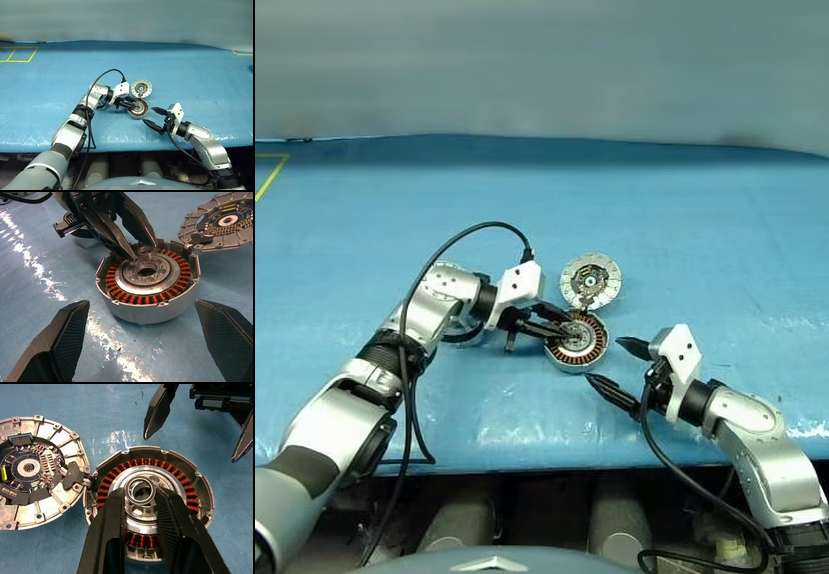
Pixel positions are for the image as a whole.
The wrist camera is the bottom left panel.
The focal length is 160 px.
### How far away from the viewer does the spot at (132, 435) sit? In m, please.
About 0.205 m.

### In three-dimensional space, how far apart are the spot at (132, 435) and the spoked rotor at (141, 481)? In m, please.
About 0.098 m.

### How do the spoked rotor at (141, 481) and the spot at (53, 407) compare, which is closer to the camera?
The spoked rotor at (141, 481).

